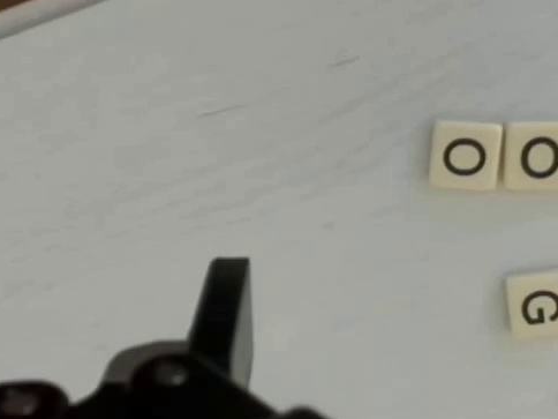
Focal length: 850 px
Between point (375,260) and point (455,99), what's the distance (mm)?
~52mm
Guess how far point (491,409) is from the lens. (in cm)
~25.8cm
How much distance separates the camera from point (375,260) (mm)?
~246mm
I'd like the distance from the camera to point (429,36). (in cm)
~22.4cm
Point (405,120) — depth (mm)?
~232mm
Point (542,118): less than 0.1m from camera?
no
